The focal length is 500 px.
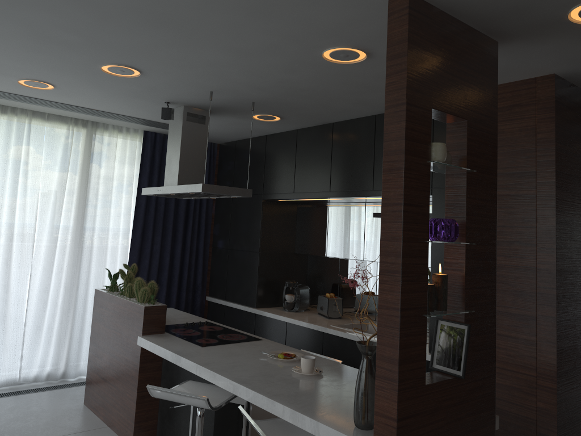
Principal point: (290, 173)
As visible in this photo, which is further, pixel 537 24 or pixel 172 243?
pixel 172 243

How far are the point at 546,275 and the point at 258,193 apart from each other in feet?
9.99

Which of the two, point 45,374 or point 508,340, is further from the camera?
point 45,374

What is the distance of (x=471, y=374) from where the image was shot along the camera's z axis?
2194 millimetres

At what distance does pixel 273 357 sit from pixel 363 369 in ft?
3.09

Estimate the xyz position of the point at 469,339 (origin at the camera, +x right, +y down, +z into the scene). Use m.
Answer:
(0.78, 0.73, 2.20)

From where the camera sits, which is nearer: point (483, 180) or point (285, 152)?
point (483, 180)

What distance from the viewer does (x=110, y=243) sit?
5.25 m

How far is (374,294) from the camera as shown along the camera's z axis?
4780 millimetres

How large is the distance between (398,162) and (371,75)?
1300 millimetres

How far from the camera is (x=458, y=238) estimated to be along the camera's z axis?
7.38 ft

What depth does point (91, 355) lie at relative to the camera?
14.0 ft

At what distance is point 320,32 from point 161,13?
2.55ft

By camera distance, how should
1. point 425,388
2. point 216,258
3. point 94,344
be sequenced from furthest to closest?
point 216,258 > point 94,344 > point 425,388

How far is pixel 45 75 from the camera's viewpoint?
11.6ft

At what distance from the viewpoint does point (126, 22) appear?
254cm

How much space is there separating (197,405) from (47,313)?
294cm

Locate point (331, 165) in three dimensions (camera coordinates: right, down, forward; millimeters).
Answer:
(367, -69, 4472)

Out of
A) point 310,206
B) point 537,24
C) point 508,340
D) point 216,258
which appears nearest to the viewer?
point 537,24

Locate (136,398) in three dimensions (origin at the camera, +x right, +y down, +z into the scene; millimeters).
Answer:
(-1080, 1577, 3514)

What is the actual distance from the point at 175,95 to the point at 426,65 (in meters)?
2.31

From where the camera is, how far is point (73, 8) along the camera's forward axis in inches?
94.5

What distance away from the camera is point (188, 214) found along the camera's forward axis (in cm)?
578
